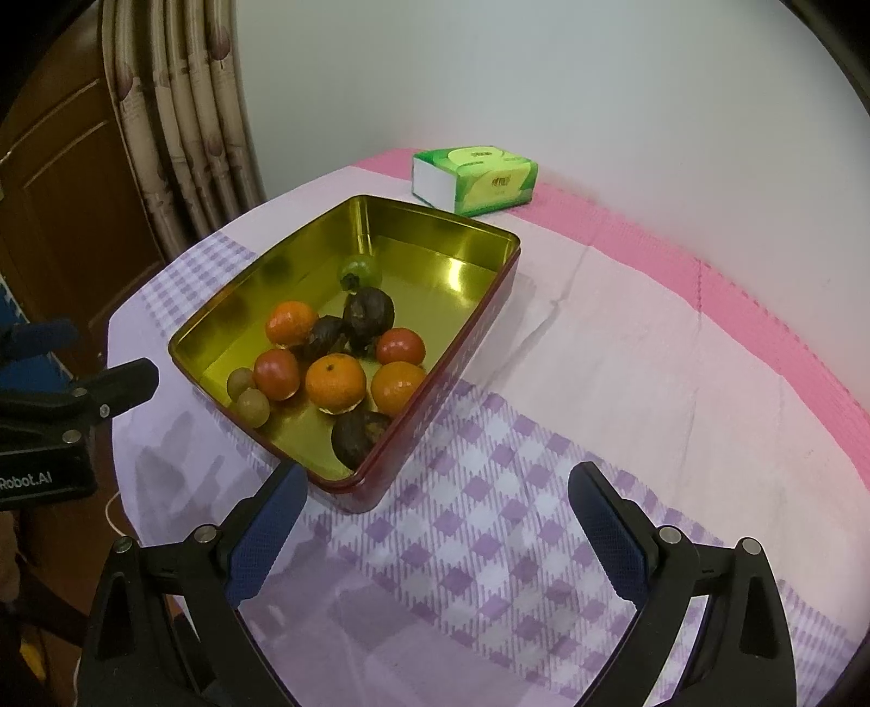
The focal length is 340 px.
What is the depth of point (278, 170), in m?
0.836
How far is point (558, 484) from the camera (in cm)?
18.5
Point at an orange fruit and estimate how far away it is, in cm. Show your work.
Pixel: (336, 376)
Opposite edges: (309, 397), (363, 370)
Span in the image = √((363 - 309)² + (397 - 370)²) = 60 px
Real span ≈ 3.7 cm
Distance from the camera = focal length × real span / span in the image = 340 × 3.7 / 60 = 21.0 cm
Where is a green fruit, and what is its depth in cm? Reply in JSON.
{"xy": [252, 406], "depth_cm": 18.5}
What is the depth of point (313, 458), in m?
0.191
